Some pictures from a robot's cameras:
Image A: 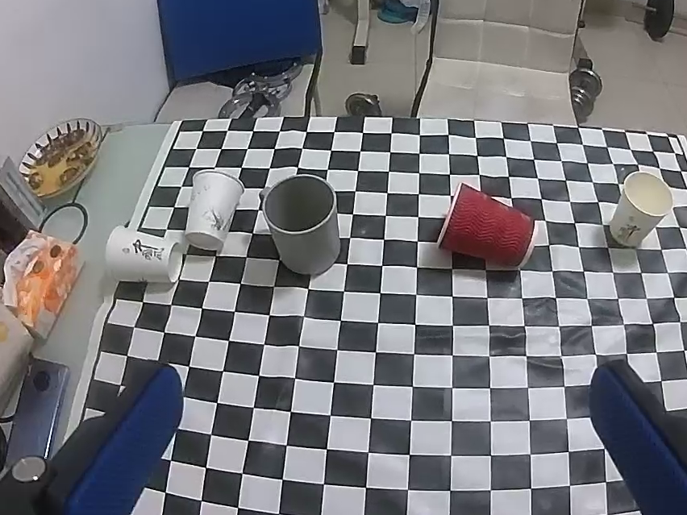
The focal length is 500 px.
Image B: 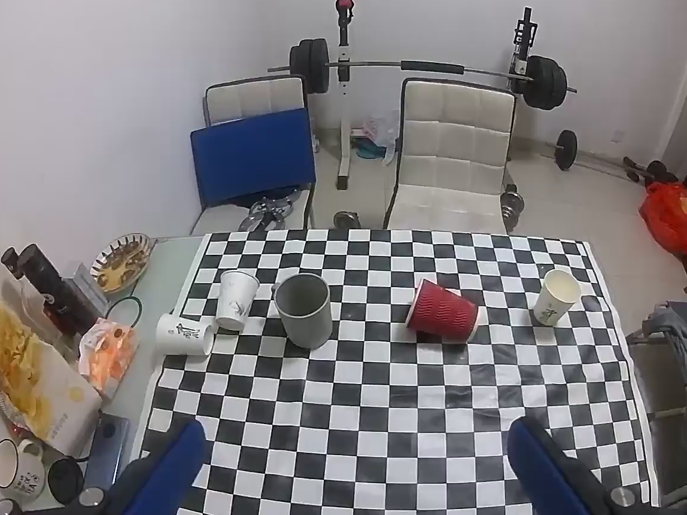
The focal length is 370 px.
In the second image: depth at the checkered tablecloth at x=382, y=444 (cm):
53.5
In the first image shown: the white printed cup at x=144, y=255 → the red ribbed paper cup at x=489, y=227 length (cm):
44.0
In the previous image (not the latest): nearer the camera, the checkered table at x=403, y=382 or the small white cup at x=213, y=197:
checkered table
